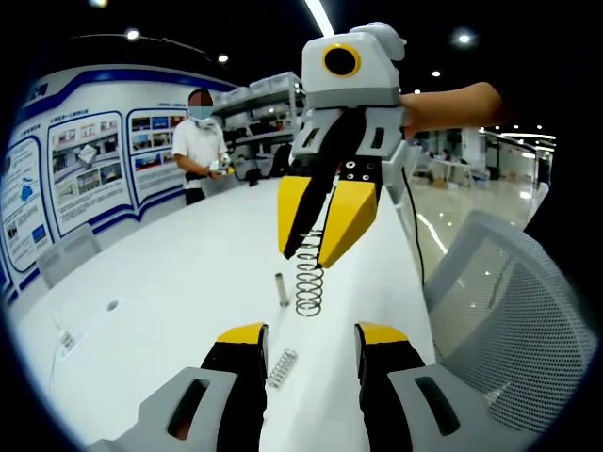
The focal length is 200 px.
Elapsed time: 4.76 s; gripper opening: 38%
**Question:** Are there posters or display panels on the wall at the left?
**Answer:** Yes, there are.

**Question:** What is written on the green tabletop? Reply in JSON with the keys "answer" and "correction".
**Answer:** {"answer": null, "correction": "The tabletop is white, not green, and no writing is plain to see on it."}

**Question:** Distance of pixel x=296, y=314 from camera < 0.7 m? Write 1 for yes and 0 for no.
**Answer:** 1

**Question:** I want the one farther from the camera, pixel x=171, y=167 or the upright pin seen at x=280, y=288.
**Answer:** Pixel x=171, y=167 is the more distant one.

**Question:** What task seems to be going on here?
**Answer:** Handling metal springs with grippers

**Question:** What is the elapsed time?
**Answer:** The elapsed time is 4.76 s.

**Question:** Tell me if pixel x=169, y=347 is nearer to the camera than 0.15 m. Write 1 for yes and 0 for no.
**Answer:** 0

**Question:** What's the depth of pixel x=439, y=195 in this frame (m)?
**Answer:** Estimated at 3.475 m.

